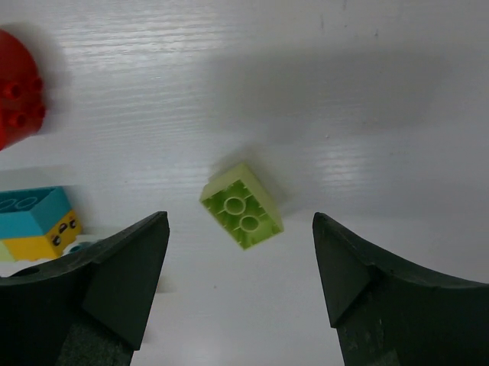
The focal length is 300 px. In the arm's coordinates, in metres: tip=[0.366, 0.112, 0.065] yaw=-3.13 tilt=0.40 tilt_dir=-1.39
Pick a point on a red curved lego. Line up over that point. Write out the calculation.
Red curved lego: at (23, 110)
Where the gripper would land: (245, 188)
Error right in the image ≈ -0.121 m
Error up in the image ≈ 0.045 m
Image right, in the arm's axes = (cos(yaw), sin(yaw)) = (cos(-3.13), sin(-3.13)) = (-1.000, -0.012)
Image up, in the arm's axes = (-sin(yaw), cos(yaw)) = (0.012, -1.000)
Move = error right · image right + error up · image up = -0.121 · (-1.000, -0.012) + 0.045 · (0.012, -1.000) = (0.122, -0.044) m
Target = tip + move = (0.366, 0.112) + (0.122, -0.044) = (0.488, 0.068) m
Distance to move = √(0.122² + (-0.044)²) = 0.130 m
Already lined up (within 0.02 m)? 0.130 ≥ 0.02, so no
